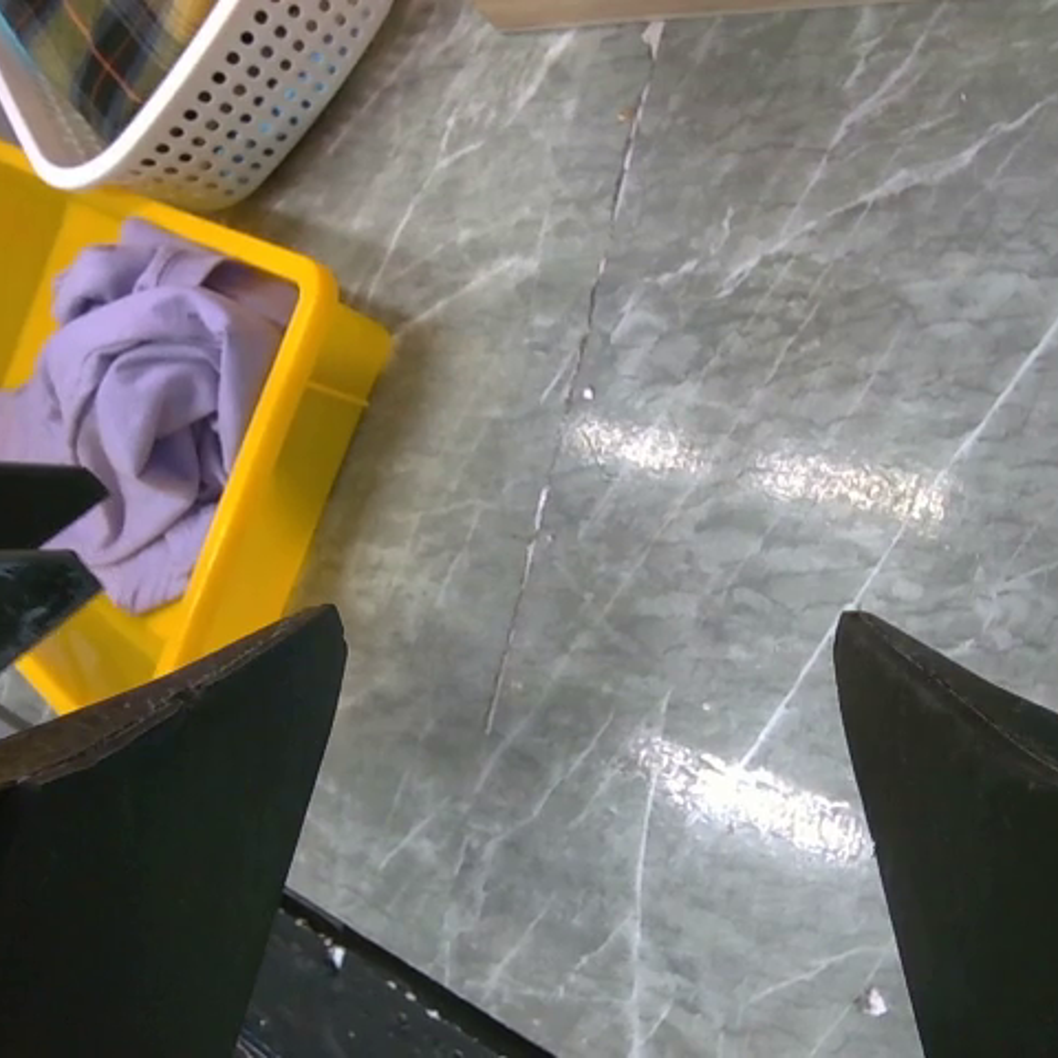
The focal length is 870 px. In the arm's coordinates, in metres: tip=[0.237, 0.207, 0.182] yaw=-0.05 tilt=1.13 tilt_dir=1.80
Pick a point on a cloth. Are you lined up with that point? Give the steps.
Cloth: pixel (144, 386)
Where the gripper would land if lowered vertically: (861, 655)
Gap right in the picture: about -0.277 m
Gap up in the picture: about 0.114 m
Picture right, in the arm's axes = (cos(yaw), sin(yaw)) = (cos(-0.05), sin(-0.05)) = (0.999, -0.050)
Picture up, in the arm's axes = (-sin(yaw), cos(yaw)) = (0.050, 0.999)
Move = gap right * picture right + gap up * picture up = -0.277 * (0.999, -0.050) + 0.114 * (0.050, 0.999) = (-0.271, 0.128) m
Goal = tip + move = (0.237, 0.207) + (-0.271, 0.128) = (-0.034, 0.335) m
Distance to move = sqrt((-0.271)^2 + 0.128^2) = 0.300 m
Lined up (within 0.02 m)? 0.300 >= 0.02, so no
